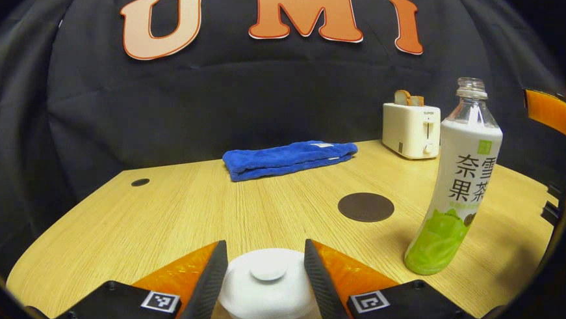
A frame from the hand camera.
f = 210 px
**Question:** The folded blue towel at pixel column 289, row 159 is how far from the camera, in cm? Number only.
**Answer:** 54.8

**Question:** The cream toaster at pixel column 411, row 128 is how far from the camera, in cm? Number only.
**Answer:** 46.9

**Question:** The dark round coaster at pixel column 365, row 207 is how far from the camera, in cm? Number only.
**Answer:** 32.8

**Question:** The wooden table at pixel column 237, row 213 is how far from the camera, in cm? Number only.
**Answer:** 34.9

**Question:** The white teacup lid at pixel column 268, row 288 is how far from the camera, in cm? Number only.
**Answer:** 11.2

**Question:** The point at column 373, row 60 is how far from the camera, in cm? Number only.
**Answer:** 56.9

